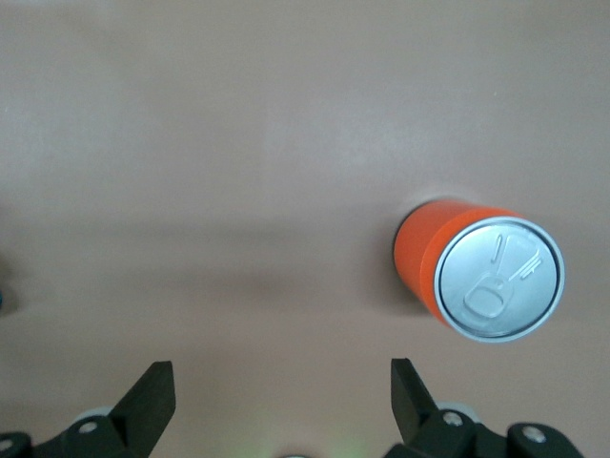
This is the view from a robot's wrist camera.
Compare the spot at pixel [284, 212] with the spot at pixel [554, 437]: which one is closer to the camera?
spot at pixel [554, 437]
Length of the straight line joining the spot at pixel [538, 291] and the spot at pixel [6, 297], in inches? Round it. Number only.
36
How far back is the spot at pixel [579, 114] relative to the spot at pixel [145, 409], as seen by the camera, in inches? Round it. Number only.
19
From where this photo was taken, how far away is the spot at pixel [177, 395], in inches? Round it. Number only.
28
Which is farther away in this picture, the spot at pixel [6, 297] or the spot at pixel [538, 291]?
spot at pixel [6, 297]
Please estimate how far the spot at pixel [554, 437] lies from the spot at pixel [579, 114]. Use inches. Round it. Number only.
28
